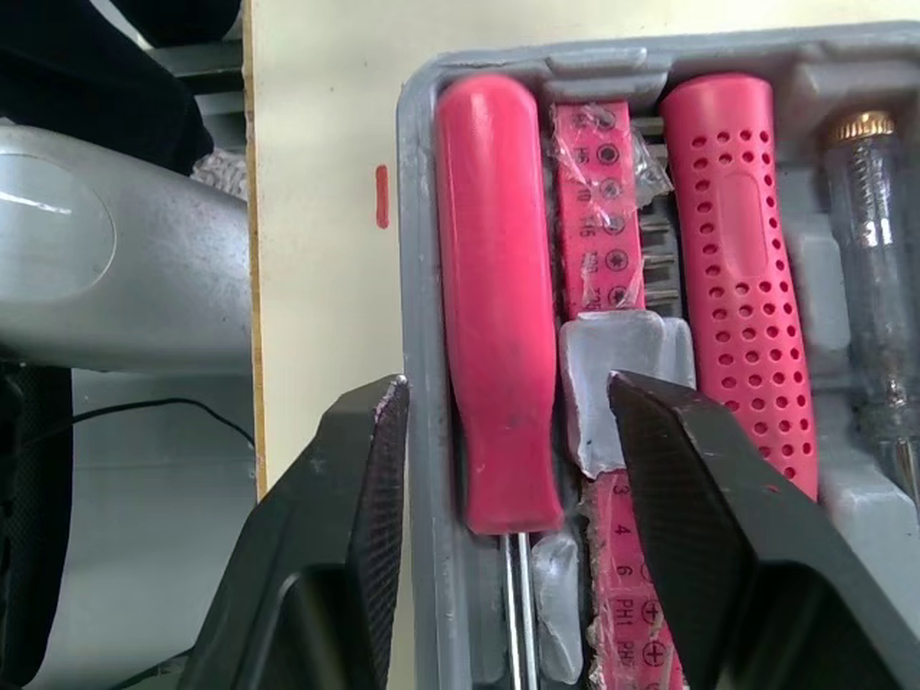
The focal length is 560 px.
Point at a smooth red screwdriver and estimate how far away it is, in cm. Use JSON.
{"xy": [496, 288], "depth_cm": 11.1}
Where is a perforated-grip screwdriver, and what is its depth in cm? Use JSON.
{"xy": [735, 275], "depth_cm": 11.2}
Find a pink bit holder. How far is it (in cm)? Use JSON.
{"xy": [598, 200], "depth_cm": 11.8}
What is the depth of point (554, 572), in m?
0.114
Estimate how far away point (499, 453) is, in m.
0.108
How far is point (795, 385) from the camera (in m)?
0.109
